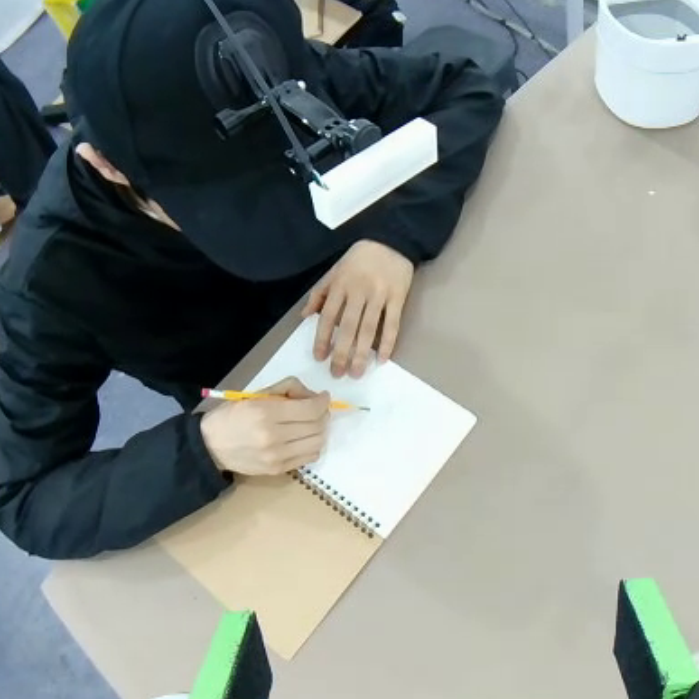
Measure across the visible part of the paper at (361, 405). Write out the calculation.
Physical size ≈ 13.6 cm
Opposite edges: (307, 475), (395, 363)
Apparent size = √((395 - 307)² + (475 - 363)²) = 142 px
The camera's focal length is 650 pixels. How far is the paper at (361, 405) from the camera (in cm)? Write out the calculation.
Depth = focal length · physical size / apparent size = 650 · 13.6 / 142 = 62.3 cm
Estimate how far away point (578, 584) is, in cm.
52.7
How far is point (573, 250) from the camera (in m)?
0.64
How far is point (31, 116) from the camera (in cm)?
154.6
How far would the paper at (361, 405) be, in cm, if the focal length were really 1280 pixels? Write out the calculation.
Depth = focal length · physical size / apparent size = 1280 · 13.6 / 142 = 122.6 cm
